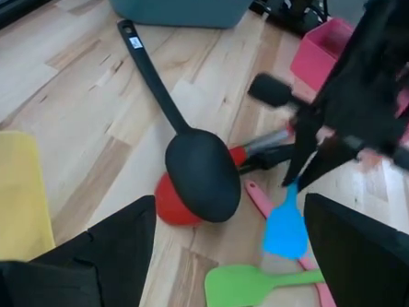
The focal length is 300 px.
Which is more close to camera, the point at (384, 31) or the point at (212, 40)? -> The point at (384, 31)
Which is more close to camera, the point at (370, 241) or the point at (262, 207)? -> The point at (370, 241)
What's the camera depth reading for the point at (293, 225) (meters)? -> 0.304 m
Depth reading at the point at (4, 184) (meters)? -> 0.267 m
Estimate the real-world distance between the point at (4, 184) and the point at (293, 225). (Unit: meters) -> 0.276 m
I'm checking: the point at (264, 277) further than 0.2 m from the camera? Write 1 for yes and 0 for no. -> 1
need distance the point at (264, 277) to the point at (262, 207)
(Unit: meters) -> 0.080 m
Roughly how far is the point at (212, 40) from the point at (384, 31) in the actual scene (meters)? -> 0.313 m
